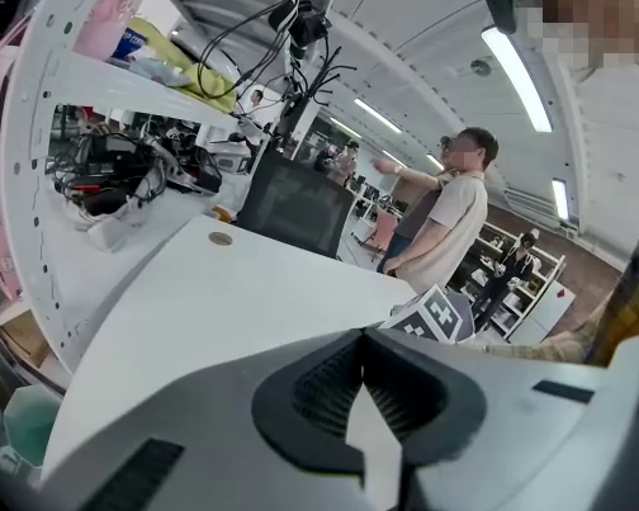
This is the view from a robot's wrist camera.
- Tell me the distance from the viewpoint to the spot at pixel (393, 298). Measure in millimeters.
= 609
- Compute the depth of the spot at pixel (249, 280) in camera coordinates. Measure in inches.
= 15.6
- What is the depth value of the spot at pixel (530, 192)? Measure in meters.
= 2.277
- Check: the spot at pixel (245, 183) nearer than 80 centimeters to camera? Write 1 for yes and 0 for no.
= 0
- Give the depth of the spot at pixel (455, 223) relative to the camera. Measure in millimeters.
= 763
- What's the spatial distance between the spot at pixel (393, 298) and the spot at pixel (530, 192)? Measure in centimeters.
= 446.9
